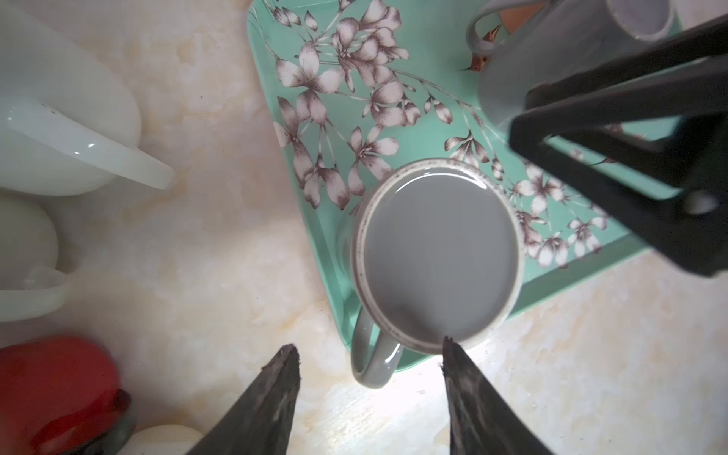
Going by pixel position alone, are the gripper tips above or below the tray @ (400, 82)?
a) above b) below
b) below
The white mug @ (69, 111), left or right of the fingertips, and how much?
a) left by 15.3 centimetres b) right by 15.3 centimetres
a) left by 15.3 centimetres
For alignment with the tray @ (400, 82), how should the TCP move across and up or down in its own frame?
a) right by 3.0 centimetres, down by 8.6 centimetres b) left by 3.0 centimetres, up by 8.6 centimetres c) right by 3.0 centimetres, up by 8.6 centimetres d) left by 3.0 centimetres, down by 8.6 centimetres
c) right by 3.0 centimetres, up by 8.6 centimetres
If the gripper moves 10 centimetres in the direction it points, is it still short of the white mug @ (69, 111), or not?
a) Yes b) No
b) No
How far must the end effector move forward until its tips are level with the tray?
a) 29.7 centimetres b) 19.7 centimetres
b) 19.7 centimetres
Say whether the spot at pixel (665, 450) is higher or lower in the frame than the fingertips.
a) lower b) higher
a) lower
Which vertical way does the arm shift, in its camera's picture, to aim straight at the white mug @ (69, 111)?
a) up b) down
a) up
